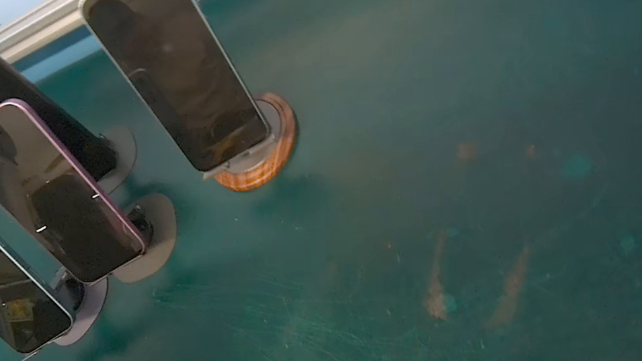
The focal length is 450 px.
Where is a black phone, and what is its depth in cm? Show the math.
Pixel: (142, 13)
Endpoints: (137, 93), (217, 40)
Size in the image = √((217 − 137)² + (93 − 40)²) = 96 px
Real size ≈ 6.9 cm
Distance = focal length × real size / size in the image = 450 × 6.9 / 96 = 32.3 cm
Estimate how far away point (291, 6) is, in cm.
46.8
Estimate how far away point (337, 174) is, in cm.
37.1
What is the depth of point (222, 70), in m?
0.330
